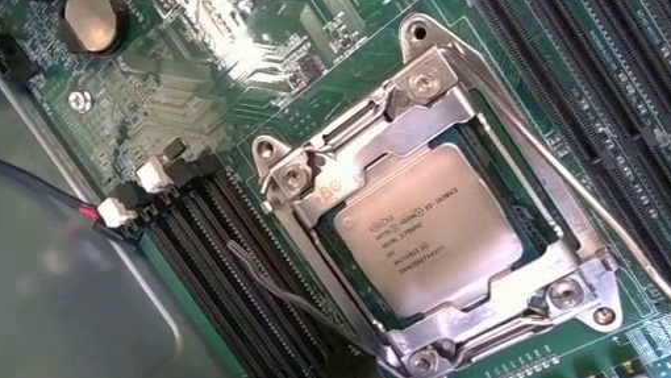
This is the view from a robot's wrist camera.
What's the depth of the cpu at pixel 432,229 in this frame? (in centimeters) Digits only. 14.7
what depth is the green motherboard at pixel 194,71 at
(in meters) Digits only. 0.165
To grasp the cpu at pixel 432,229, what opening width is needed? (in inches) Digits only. 1.7
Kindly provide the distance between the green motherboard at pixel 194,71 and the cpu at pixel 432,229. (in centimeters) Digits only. 8.9
